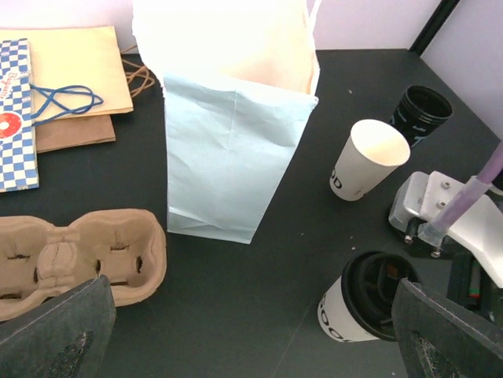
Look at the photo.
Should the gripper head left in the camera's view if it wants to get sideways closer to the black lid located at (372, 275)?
no
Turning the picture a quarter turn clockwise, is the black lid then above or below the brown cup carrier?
below
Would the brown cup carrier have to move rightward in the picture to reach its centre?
yes
